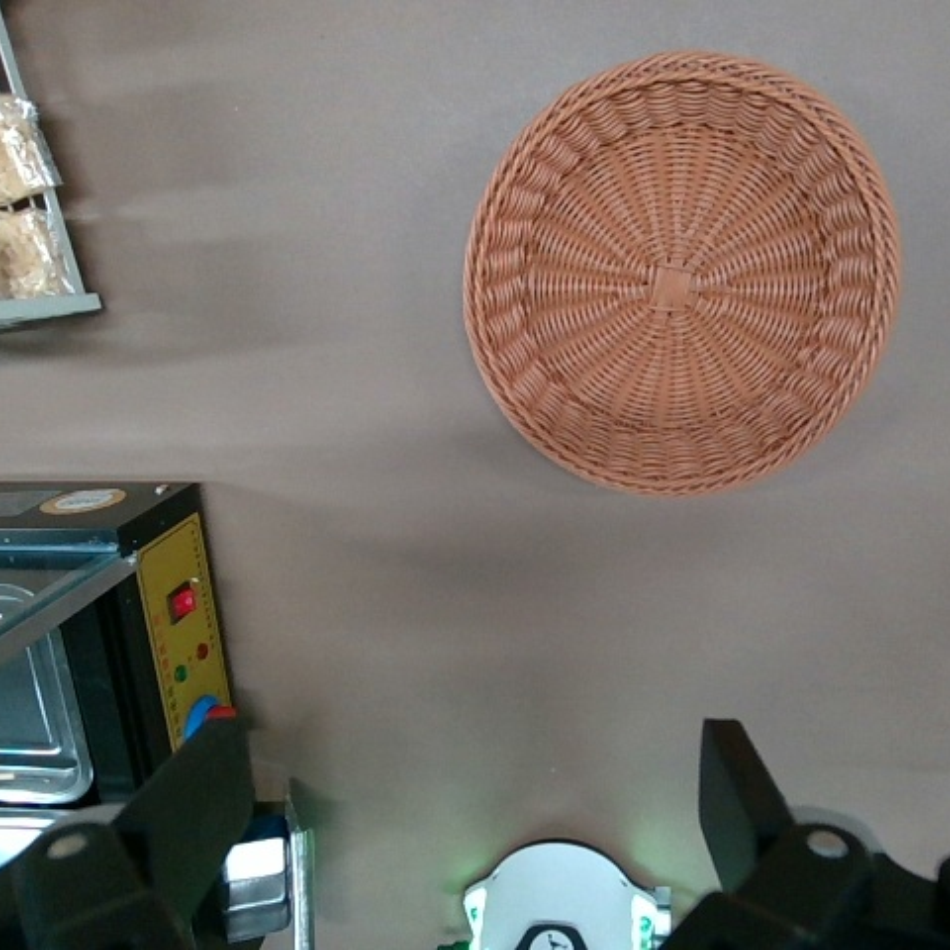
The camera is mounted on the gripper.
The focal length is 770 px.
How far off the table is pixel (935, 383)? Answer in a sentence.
It's 0.0 centimeters up.
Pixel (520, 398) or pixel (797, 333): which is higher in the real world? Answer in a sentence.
Pixel (520, 398) is higher.
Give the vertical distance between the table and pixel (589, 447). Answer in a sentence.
Its height is 4.1 centimeters.
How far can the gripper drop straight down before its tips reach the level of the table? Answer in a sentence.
The tips are 46.1 centimeters up.
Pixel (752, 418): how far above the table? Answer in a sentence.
Its height is 2.1 centimeters.
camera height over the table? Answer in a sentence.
The camera is at 60.0 centimeters.
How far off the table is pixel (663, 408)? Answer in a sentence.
It's 1.5 centimeters up.
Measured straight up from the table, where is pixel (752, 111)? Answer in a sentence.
It's 4.2 centimeters up.
